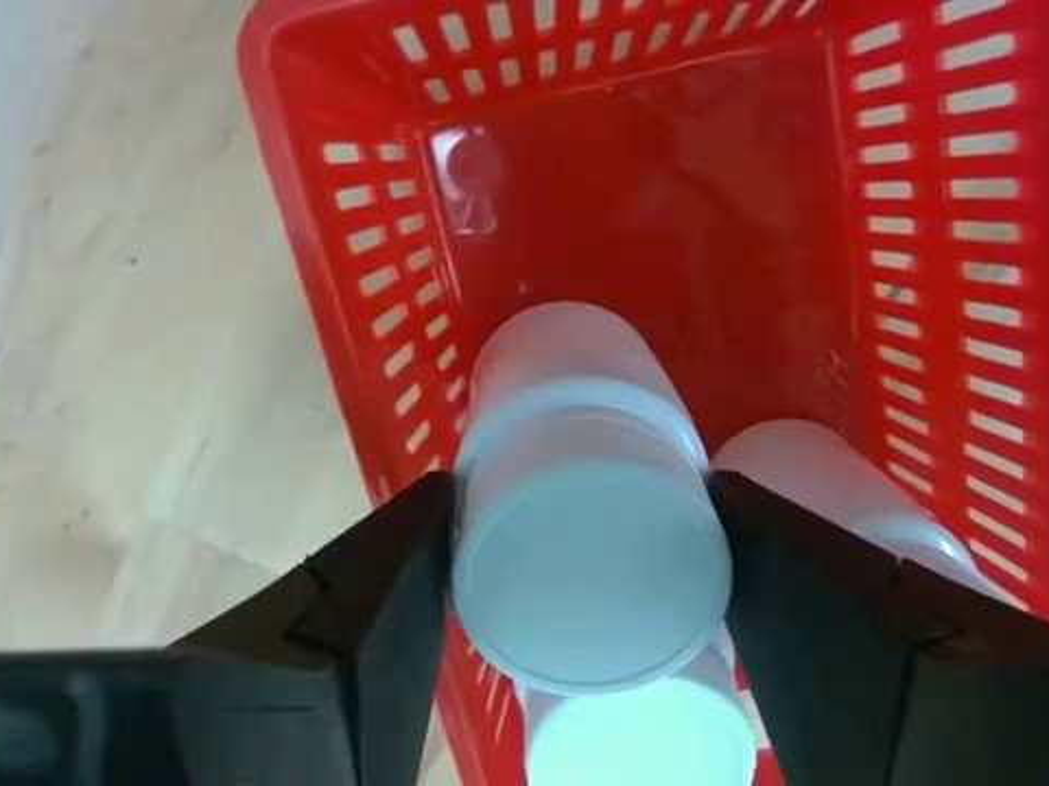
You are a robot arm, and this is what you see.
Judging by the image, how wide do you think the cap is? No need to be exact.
3 centimeters wide.

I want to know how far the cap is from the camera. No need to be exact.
Roughly 9 centimeters.

